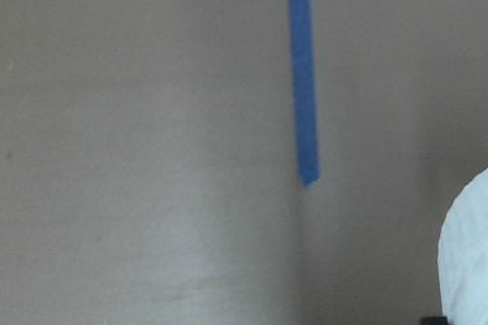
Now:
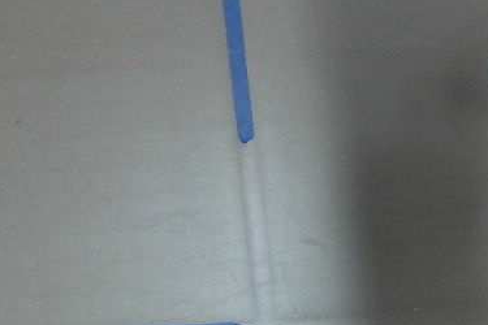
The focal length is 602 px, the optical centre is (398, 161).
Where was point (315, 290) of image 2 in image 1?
out of view
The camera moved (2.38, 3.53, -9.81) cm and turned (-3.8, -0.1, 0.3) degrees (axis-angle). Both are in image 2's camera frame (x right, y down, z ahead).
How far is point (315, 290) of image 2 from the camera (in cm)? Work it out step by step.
Match in image 1: out of view, so can't triangulate
Depth ~ 38.9 cm
